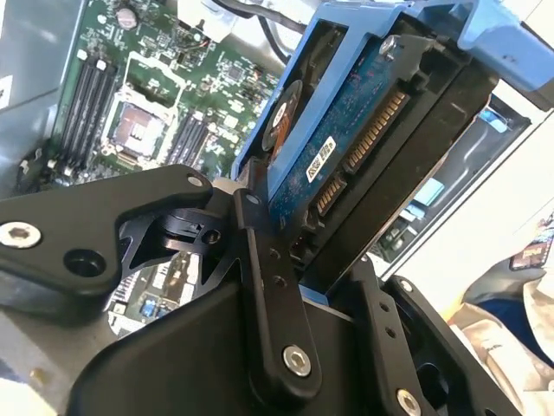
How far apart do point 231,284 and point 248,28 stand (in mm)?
373

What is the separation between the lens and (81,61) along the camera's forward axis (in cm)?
38.9

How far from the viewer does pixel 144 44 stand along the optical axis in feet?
1.266

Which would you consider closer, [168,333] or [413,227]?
[168,333]

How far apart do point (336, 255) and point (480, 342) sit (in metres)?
0.936

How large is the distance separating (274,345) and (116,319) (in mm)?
383

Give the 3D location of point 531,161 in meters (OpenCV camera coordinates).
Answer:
(0.380, -0.066, 0.503)

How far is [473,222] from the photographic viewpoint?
0.559m

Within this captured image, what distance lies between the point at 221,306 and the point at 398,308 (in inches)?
2.57

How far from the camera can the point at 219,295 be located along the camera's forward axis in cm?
8.1

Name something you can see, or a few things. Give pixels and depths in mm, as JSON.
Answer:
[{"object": "disk", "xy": [346, 139], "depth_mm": 104}]

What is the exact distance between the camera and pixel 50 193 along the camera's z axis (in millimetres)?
77

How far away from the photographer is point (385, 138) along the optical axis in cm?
9.5

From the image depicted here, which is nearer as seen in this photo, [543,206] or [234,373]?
[234,373]

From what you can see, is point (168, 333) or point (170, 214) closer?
point (168, 333)

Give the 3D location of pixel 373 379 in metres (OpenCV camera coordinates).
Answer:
(0.022, 0.038, 0.075)

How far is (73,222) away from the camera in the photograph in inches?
2.86

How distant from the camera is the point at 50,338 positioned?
0.060 m
